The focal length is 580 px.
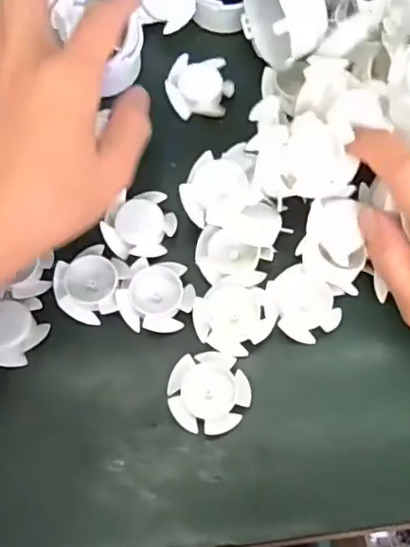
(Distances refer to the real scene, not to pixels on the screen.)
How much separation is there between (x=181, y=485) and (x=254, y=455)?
4.0cm

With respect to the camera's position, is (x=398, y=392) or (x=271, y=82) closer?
(x=398, y=392)

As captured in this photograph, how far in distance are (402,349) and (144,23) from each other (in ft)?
0.83

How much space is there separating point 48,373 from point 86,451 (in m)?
0.05

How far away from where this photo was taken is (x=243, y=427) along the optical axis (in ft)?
0.97

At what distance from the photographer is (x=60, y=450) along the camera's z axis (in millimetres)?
298

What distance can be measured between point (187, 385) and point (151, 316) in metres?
0.04

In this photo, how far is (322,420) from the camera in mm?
298

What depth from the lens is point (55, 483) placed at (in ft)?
0.95

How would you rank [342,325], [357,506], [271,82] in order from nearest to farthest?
[357,506] < [342,325] < [271,82]

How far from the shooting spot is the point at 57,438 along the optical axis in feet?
0.99

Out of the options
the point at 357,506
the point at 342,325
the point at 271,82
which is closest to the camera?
the point at 357,506

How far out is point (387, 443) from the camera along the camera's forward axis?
29.5 centimetres

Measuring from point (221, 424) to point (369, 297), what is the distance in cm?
10.6

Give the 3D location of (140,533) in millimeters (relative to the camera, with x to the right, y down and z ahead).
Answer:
(-31, 126, 277)

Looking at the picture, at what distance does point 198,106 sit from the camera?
1.145 ft

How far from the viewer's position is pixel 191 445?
291mm

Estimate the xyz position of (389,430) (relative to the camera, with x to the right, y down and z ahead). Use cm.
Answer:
(9.6, 8.1, 29.7)

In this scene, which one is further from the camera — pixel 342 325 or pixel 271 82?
pixel 271 82

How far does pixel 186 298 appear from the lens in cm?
30.8

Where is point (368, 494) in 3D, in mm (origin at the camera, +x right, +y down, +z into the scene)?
(82, 110, 286)

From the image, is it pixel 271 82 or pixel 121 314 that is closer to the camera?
pixel 121 314

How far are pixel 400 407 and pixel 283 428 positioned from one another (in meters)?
0.06
